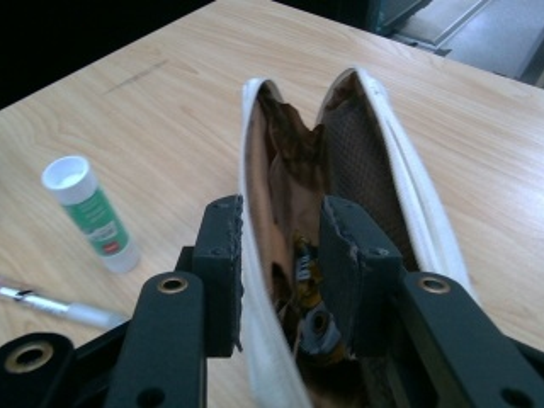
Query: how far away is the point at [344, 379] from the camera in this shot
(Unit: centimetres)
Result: 21.2 cm
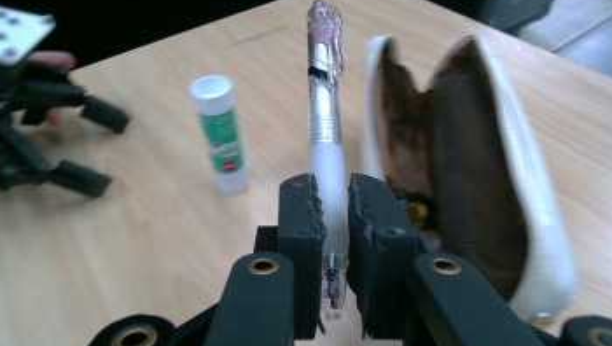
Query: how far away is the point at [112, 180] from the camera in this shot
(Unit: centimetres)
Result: 31.9 cm
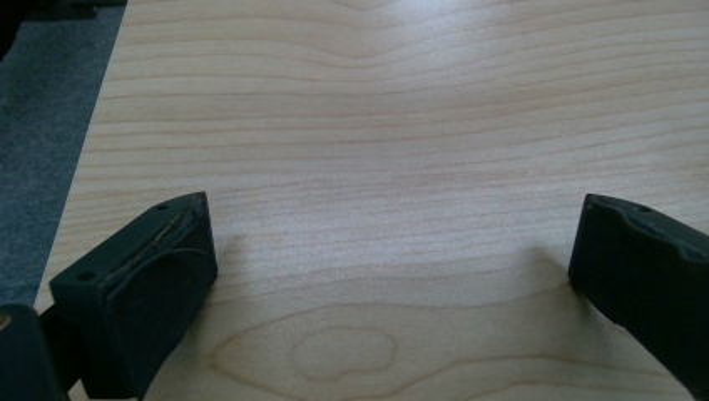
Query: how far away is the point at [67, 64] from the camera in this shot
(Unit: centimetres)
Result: 89.6 cm
